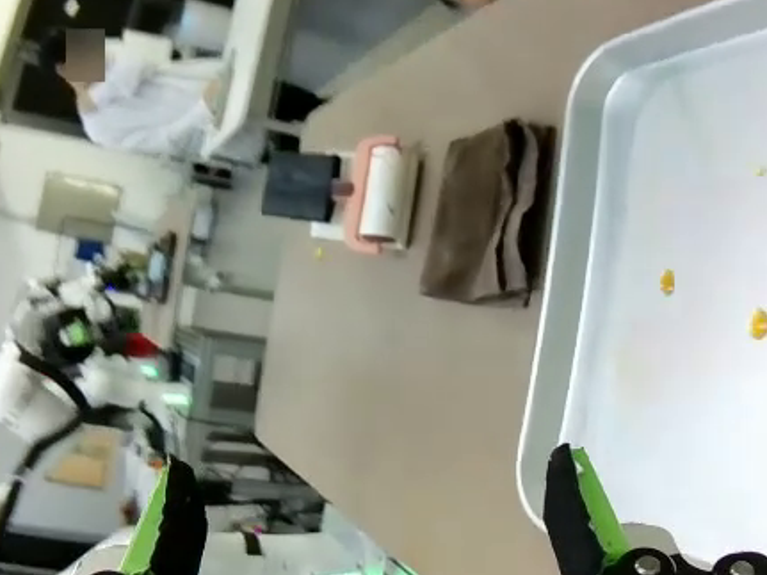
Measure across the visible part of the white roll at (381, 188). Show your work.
Real span ≈ 10.2 cm
Opposite edges: (376, 237), (387, 147)
Apparent span = sqrt((387 - 376)^2 + (237 - 147)^2) = 91 px
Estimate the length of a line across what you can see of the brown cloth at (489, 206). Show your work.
Real span ≈ 16.6 cm
Opposite edges: (475, 302), (503, 123)
Apparent span = sqrt((503 - 475)^2 + (302 - 123)^2) = 181 px
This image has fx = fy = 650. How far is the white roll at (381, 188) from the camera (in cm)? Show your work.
Depth = focal length * real span / apparent span = 650 * 10.2 / 91 = 72.9 cm
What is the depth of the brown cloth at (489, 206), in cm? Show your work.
Depth = focal length * real span / apparent span = 650 * 16.6 / 181 = 59.6 cm
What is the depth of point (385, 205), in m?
0.709
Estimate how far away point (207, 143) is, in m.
2.184
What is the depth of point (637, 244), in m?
0.418
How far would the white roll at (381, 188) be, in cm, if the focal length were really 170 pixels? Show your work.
Depth = focal length * real span / apparent span = 170 * 10.2 / 91 = 19.1 cm
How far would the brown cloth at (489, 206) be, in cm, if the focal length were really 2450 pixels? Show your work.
Depth = focal length * real span / apparent span = 2450 * 16.6 / 181 = 224.7 cm
